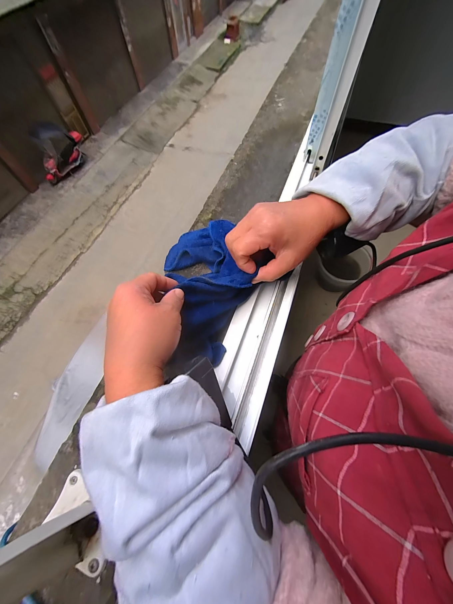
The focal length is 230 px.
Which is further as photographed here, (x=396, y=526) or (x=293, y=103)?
(x=293, y=103)

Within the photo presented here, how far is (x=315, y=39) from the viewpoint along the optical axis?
78.9cm

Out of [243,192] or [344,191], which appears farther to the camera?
[243,192]

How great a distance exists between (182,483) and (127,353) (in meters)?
0.092

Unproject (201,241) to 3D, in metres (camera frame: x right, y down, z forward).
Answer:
(-0.043, -0.102, 0.383)

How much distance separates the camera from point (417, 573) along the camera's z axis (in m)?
0.094

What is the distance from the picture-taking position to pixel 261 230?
23.9 centimetres

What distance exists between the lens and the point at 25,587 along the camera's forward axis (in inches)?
6.65

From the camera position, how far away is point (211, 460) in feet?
0.494

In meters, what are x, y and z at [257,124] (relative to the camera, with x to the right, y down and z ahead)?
(0.076, -0.439, 0.562)

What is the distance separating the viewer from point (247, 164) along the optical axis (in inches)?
19.60

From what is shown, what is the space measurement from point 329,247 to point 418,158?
11.9cm

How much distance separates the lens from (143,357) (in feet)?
0.580

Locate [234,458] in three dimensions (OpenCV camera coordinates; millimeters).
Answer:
(6, 116, 169)

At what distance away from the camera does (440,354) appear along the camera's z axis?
13.8 centimetres

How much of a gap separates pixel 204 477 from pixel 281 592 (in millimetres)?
88

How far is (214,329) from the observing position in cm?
30.1

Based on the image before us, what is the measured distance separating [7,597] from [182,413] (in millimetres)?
177

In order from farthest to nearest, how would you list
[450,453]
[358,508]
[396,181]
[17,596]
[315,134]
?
[315,134] → [396,181] → [17,596] → [358,508] → [450,453]

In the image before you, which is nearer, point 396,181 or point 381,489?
point 381,489

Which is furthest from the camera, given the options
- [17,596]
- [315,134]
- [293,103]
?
[293,103]

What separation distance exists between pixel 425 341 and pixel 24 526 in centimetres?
40.9

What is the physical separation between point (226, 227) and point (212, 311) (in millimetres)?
158
